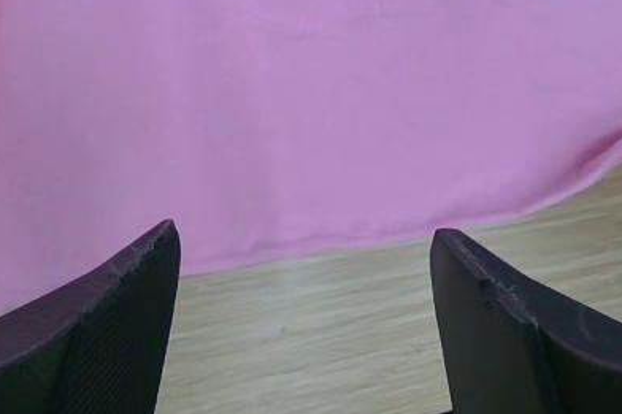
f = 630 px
* **left or right from the fingertips to the pink cloth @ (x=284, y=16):** left
* **forward reach from the jaw tips to the pink cloth:** 19cm
